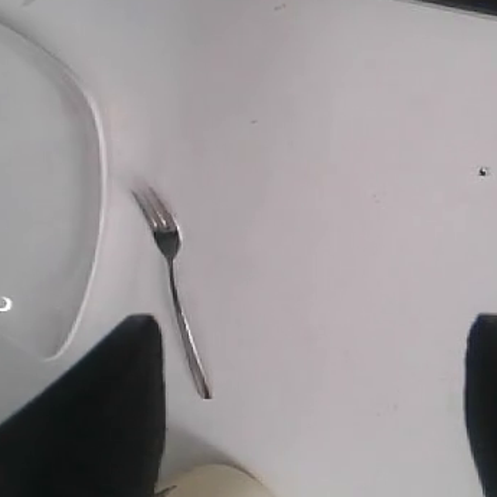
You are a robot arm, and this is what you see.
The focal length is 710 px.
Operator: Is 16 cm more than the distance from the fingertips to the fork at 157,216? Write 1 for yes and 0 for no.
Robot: 0
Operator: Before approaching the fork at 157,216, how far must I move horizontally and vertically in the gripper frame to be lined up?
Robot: 9.8 cm to the left, 11.7 cm down
